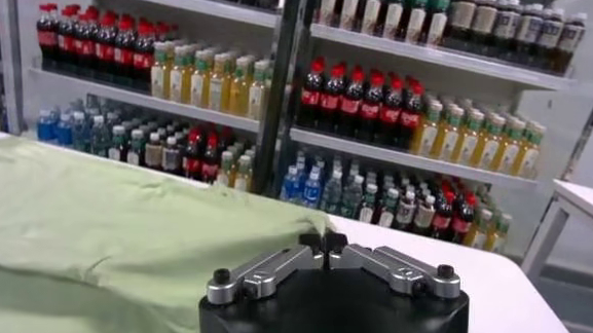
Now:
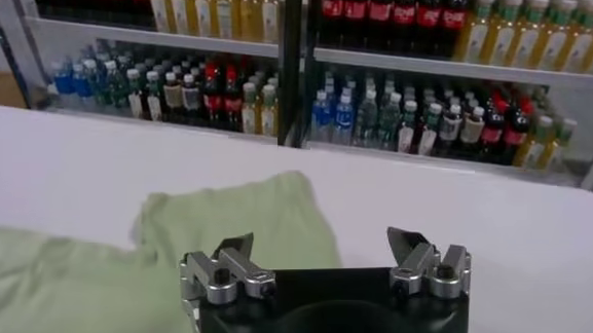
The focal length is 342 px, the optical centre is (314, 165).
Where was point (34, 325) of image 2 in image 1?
[37, 303]
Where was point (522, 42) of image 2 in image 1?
[465, 145]
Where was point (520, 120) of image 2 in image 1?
[465, 211]
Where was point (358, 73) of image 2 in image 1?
[327, 155]
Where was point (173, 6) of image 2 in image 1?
[170, 77]
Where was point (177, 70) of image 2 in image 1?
[161, 132]
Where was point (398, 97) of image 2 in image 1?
[361, 179]
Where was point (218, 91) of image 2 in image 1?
[197, 155]
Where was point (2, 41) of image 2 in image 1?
out of view
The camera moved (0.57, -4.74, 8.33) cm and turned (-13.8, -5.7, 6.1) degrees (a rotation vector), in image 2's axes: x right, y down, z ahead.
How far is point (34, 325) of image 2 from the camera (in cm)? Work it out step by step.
In image 1: (37, 303)
Lens distortion: small
With the camera's turn undone = (37, 303) rotated by (13.8, 5.7, -6.1) degrees = (115, 231)
Shift in y = 231 - 325 = -94 px
Pixels from centre = 231 - 165 = 66 px
Depth = (focal length * move down - pixels from centre * move ahead) / shift = (342 * (-4.74) - 66 * 8.33) / (-94) = (-1621.08 - 549.78) / (-94) = -2170.86 / (-94) = 23.1 cm
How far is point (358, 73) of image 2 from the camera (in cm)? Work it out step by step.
In image 1: (327, 155)
Lens distortion: small
With the camera's turn undone = (327, 155) rotated by (13.8, 5.7, -6.1) degrees = (357, 67)
Shift in y = 67 - 73 = -6 px, too small to triangulate
Depth: about 130.0 cm
